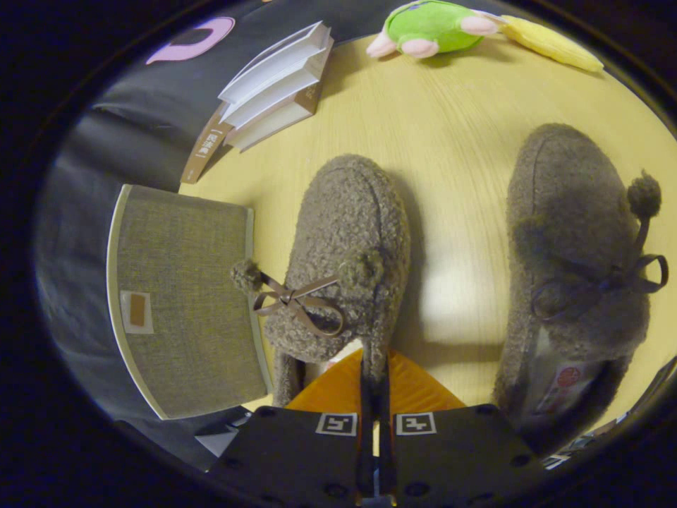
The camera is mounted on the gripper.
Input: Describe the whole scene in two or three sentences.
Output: A wide, round view shows two fuzzy grey-brown slippers with bows and pom-poms on a pale wooden surface, with a dark gripper with orange parts at the bottom. A grey fabric-covered box-like item is on the left, with some brown-and-white book-like items above it. A green and pink plush toy and a yellow item lie at the top, and dark material is visible along the left side.
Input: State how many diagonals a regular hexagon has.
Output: A regular hexagon has nine diagonals.
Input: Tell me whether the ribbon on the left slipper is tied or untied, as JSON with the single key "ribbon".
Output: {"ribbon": "tied"}
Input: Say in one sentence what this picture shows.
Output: A gripper reaches toward one of two fuzzy brown slippers on a pale wooden surface, with a few other items around them.
Input: What's the depth of the point at (x=207, y=262) in this frame, in meters? A rough figure will do.
Output: About 0.23 m from the camera.
Input: Next, the distance between the grey fabric storage box at (x=187, y=303) and the pale wooden table at (x=448, y=141). Measure in meters. A rough figure will do.
Output: Somewhere around 0.30 m.
